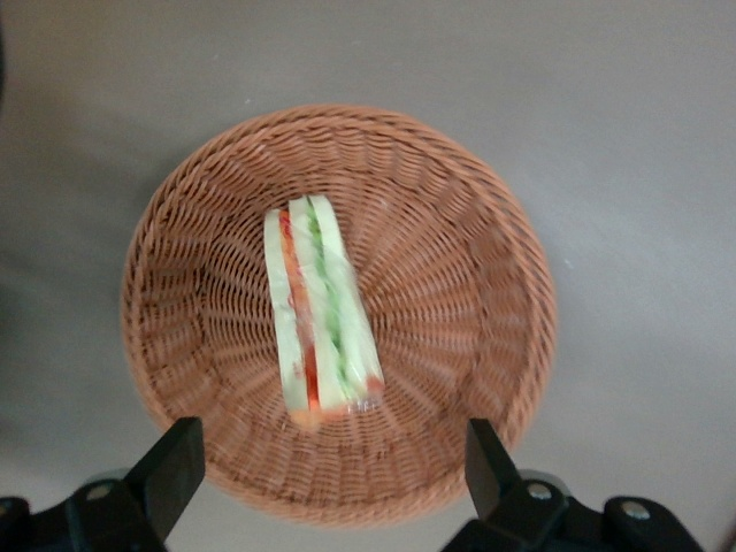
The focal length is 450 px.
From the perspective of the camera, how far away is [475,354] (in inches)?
13.10

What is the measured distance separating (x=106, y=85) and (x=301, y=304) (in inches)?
9.17

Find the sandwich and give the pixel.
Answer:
(316, 312)

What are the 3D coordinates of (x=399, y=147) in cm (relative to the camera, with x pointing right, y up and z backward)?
(1.8, 8.4, -27.8)

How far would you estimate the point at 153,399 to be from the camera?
316mm

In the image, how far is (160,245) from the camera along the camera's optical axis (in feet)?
0.99

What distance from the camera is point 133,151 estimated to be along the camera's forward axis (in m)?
0.34

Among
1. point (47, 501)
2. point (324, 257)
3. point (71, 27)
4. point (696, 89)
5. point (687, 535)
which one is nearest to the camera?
point (687, 535)

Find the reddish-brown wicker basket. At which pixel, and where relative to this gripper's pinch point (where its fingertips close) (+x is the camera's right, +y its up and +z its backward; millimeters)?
[519, 265], offset (104, 63, -113)

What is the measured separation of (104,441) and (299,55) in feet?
1.17

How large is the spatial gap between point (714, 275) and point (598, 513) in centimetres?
30.5

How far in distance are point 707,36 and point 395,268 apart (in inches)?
10.20

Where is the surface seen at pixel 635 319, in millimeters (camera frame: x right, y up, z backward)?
(200, -28, -335)

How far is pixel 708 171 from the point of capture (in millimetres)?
312

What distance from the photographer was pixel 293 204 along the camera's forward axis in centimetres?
30.2

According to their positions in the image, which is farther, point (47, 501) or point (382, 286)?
point (47, 501)

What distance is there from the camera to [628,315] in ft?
1.10

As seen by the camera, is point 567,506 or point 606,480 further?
point 606,480

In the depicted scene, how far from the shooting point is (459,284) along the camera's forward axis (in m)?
0.33
